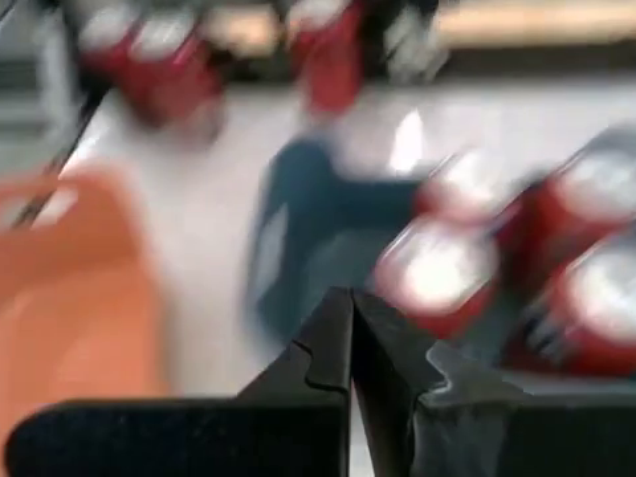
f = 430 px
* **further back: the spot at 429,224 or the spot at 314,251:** spot at 314,251
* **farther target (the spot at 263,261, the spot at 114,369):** spot at 114,369
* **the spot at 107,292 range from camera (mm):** 399
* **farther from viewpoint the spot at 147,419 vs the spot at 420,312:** spot at 420,312
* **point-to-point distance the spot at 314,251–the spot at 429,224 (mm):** 142
